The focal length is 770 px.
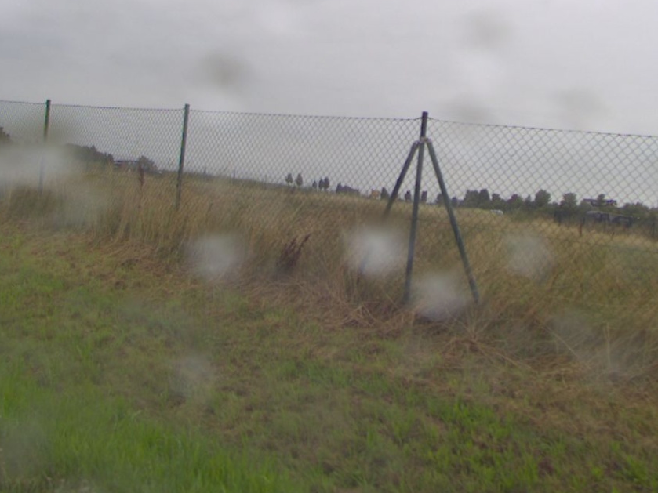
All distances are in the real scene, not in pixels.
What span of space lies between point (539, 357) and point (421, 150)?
199cm

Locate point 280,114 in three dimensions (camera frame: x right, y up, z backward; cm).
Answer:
(-49, 130, -783)

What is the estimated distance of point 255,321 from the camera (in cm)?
717

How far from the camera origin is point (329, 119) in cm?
745

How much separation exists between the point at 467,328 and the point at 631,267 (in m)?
32.0

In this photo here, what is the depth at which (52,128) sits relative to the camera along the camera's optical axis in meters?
11.3

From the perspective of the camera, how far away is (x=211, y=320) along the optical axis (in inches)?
285

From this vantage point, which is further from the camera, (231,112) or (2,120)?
(2,120)

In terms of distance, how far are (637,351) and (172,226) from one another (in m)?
5.31

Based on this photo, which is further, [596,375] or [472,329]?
[472,329]

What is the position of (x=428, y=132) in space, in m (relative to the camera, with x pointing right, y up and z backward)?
(0.87, 0.95, -6.65)

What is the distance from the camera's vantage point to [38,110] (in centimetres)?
1141

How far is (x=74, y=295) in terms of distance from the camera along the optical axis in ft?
27.1

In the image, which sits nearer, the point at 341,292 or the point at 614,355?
the point at 614,355

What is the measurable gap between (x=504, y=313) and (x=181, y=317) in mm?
3027

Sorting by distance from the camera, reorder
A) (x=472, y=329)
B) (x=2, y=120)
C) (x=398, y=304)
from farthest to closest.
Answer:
(x=2, y=120), (x=398, y=304), (x=472, y=329)

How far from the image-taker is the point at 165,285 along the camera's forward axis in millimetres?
8183

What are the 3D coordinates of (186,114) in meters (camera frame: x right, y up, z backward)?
(-1.65, 1.48, -8.95)

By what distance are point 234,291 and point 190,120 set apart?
7.44 ft

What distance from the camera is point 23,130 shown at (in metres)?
11.7

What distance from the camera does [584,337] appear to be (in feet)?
19.7

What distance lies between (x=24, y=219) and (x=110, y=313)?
434cm

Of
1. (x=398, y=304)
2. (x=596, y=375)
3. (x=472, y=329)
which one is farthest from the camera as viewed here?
(x=398, y=304)
